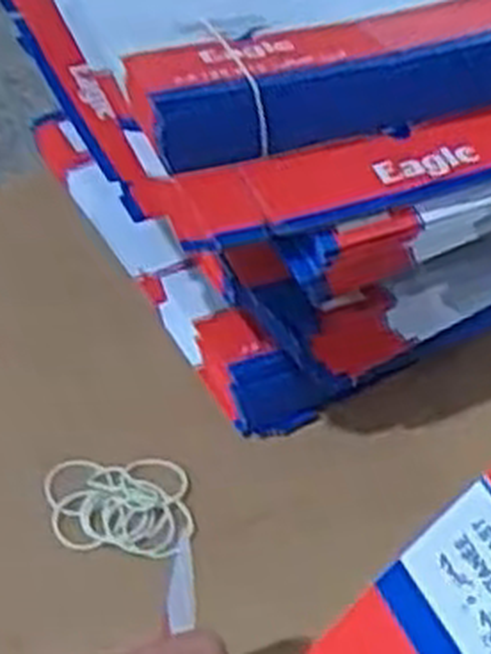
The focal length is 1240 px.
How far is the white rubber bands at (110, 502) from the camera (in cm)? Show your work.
Opposite edges: (42, 491), (189, 491)
True size: about 7.6 cm
Size in pixels = 189 - 42 = 147 px
Distance = focal length * true size / size in pixels = 1240 * 7.6 / 147 = 64.1 cm
